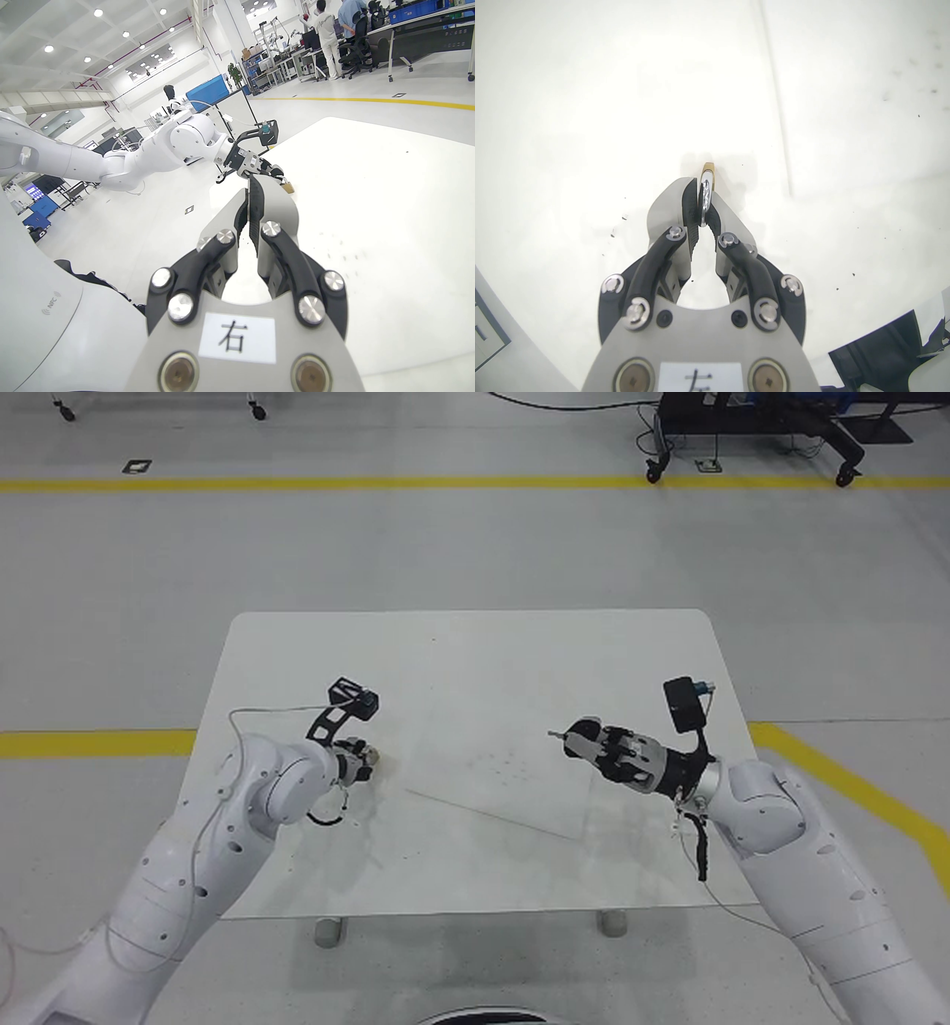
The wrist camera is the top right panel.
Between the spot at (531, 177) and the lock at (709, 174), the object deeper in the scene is the spot at (531, 177).
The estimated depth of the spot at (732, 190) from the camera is 17 cm.
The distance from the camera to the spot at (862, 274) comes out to 18 cm.
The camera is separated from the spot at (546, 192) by 18 cm.
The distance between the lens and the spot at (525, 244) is 19 cm.
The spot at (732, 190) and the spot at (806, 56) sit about 13 cm from each other.
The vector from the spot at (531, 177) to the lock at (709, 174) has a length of 20 cm.
